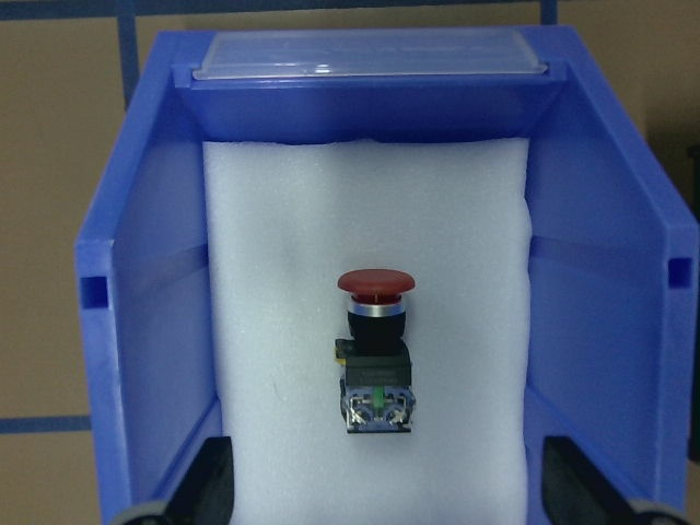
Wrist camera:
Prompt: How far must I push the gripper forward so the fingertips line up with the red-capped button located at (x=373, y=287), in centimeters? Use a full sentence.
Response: The fingertips would draw level with the red-capped button located at (x=373, y=287) after a forward move of 8.7 cm.

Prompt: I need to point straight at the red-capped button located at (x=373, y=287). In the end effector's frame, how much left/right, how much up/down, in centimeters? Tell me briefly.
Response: Move 0.3 cm to the left and 3.8 cm up.

